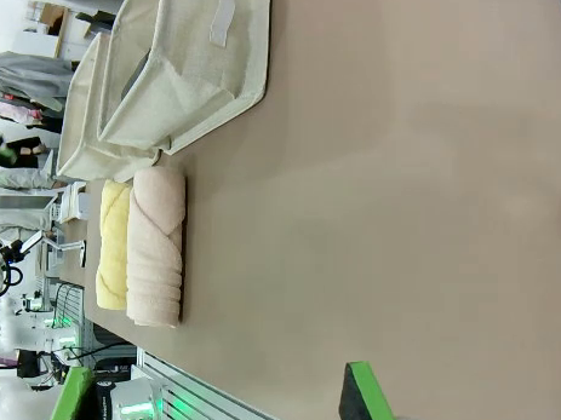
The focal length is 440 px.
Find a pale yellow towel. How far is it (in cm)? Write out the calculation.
Pixel: (114, 206)
Endpoints: (110, 309), (115, 182)
Size in pixels = √((115 - 110)² + (309 - 182)²) = 127 px
Actual size ≈ 21.4 cm
Distance = focal length × actual size / size in pixels = 440 × 21.4 / 127 = 74.1 cm
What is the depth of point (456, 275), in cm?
24.5
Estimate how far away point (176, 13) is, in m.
0.381
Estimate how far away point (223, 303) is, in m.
0.494
